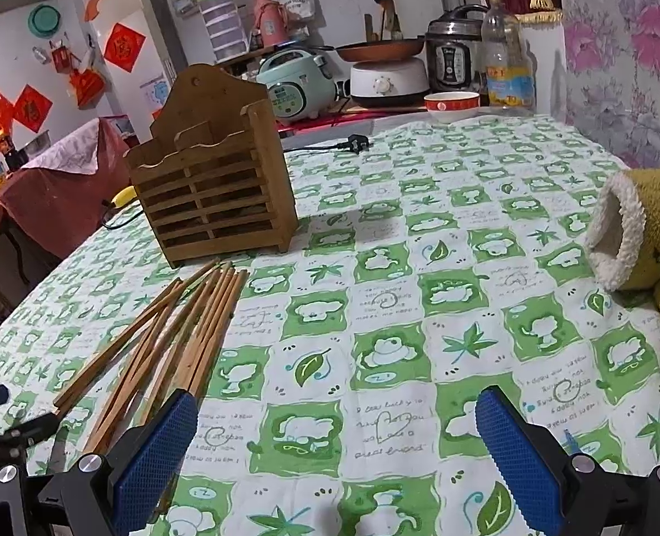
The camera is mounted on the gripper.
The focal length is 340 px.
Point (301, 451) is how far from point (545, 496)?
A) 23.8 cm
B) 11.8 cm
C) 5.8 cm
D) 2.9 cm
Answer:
B) 11.8 cm
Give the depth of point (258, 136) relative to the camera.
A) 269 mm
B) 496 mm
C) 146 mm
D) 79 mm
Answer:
A) 269 mm
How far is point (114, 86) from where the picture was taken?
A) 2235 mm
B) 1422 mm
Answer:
A) 2235 mm
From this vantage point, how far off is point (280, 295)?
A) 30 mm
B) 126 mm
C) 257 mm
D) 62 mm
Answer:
C) 257 mm
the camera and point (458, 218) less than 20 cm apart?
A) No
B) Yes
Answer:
A) No
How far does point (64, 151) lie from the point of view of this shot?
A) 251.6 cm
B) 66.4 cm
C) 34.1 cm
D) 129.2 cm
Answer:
D) 129.2 cm
